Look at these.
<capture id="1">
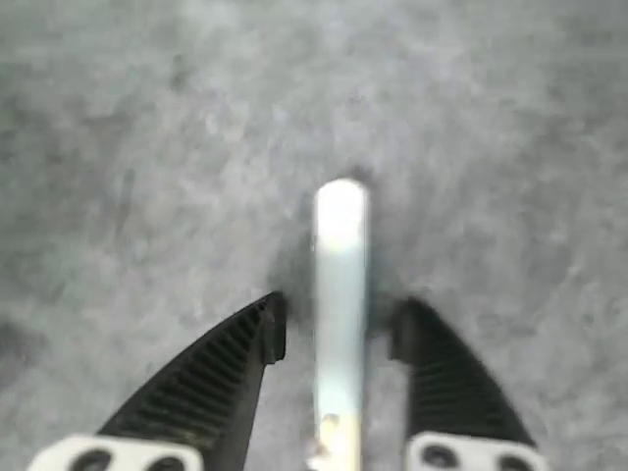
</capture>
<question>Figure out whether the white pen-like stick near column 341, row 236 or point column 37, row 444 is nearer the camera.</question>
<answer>The white pen-like stick near column 341, row 236.</answer>
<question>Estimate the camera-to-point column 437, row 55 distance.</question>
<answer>10.1 cm.</answer>
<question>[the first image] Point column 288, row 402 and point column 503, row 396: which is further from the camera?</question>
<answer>Point column 288, row 402.</answer>
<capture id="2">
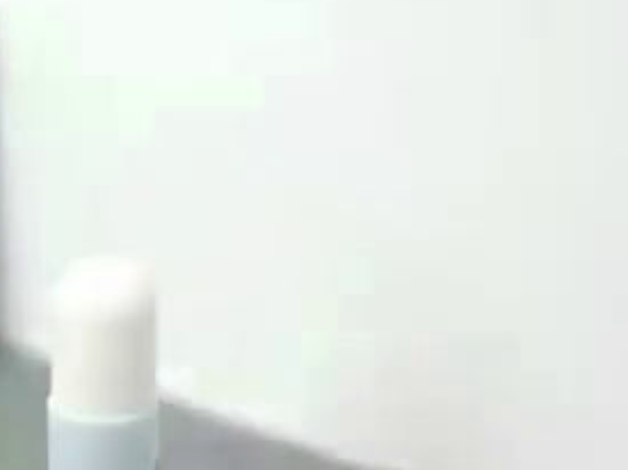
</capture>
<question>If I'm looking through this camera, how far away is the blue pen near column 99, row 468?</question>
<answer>11.5 cm.</answer>
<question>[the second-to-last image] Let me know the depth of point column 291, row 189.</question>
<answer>11.0 cm.</answer>
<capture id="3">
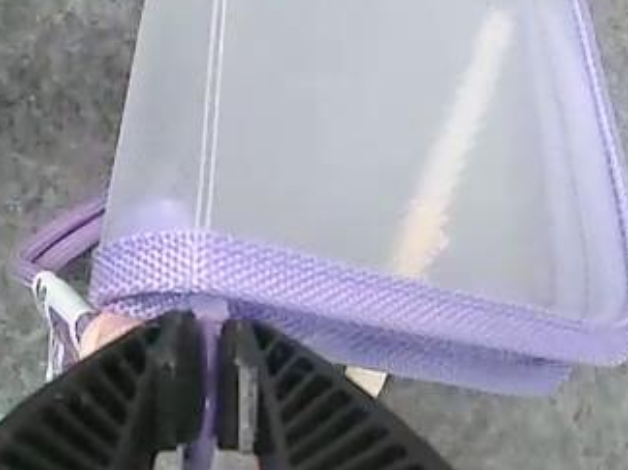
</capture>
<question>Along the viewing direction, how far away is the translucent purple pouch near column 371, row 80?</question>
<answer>22.0 cm.</answer>
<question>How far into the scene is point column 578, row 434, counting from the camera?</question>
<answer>30.0 cm.</answer>
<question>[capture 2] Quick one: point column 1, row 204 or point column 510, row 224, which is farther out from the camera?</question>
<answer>Point column 1, row 204.</answer>
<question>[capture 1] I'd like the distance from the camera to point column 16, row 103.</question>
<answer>10.3 cm.</answer>
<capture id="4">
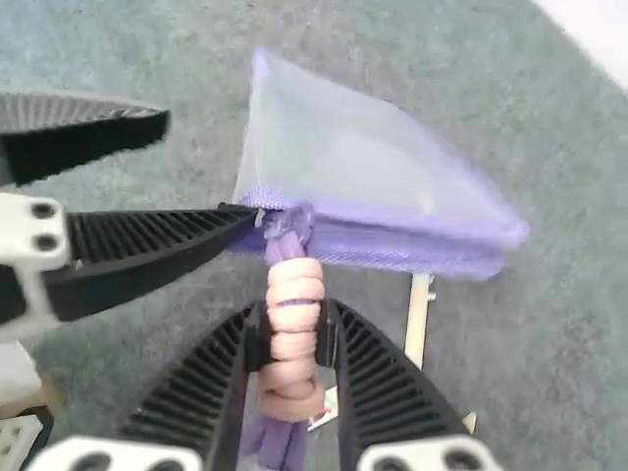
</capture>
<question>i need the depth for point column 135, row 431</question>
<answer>7.9 cm.</answer>
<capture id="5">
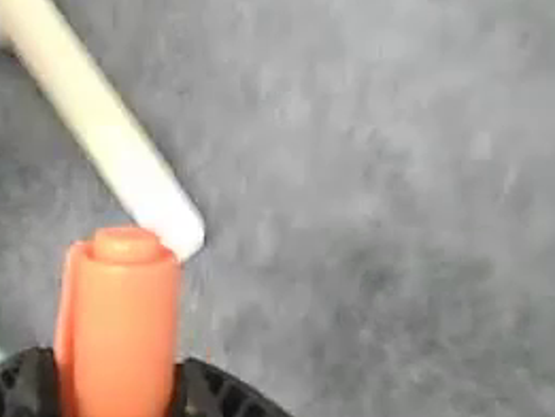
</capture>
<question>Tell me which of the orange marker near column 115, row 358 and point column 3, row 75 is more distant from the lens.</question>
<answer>Point column 3, row 75.</answer>
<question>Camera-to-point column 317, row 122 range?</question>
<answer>22.8 cm.</answer>
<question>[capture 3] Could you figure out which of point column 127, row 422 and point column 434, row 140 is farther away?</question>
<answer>Point column 434, row 140.</answer>
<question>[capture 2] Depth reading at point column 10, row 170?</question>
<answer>63.5 cm.</answer>
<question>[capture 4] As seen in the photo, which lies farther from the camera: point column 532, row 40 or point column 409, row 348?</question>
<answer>Point column 532, row 40.</answer>
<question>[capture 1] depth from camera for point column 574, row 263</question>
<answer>11.7 cm.</answer>
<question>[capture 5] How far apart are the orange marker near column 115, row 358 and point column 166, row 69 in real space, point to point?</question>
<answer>11.6 cm.</answer>
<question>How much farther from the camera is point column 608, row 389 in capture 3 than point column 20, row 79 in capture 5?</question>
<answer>8.4 cm.</answer>
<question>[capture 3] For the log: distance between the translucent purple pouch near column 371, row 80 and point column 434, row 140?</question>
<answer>2.3 cm.</answer>
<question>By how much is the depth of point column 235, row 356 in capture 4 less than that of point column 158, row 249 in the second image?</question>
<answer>50.7 cm.</answer>
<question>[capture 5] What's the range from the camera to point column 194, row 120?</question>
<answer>22.4 cm.</answer>
